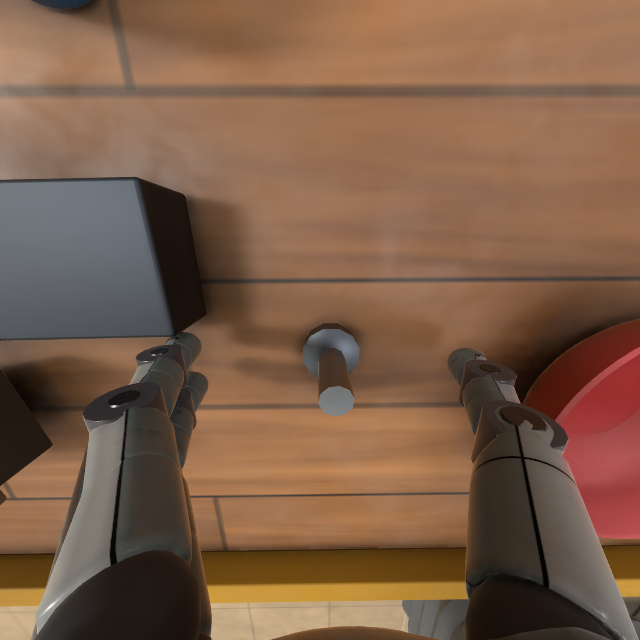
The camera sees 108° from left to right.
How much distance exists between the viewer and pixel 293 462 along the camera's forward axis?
18.5 cm

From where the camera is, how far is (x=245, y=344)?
15.2 cm

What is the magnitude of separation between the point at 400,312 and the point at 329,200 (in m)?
0.078

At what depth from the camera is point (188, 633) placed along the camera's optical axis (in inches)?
1.19

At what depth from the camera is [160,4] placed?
10.1 cm

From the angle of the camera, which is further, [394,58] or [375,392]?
[375,392]

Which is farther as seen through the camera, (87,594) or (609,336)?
(609,336)

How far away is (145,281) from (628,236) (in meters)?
0.256

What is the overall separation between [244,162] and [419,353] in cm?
15.1

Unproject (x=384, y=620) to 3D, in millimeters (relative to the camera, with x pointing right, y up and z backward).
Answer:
(507, -2360, -1834)

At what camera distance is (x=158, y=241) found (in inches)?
4.00

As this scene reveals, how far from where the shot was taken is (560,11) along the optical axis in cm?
10.3

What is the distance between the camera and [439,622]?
1.319 feet

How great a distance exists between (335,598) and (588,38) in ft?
1.294

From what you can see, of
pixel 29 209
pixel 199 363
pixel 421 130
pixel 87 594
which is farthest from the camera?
pixel 199 363

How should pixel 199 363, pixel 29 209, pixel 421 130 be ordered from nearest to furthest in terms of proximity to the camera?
pixel 29 209, pixel 421 130, pixel 199 363

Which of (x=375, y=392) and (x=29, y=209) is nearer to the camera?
(x=29, y=209)

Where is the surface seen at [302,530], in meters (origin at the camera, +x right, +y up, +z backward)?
(-0.016, -0.190, -0.210)

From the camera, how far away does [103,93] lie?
0.363ft

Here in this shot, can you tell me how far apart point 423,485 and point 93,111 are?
31.8 cm

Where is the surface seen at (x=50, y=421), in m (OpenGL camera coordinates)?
(-0.196, -0.074, -0.170)

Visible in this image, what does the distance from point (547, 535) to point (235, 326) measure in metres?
0.146

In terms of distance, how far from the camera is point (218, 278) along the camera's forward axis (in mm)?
139
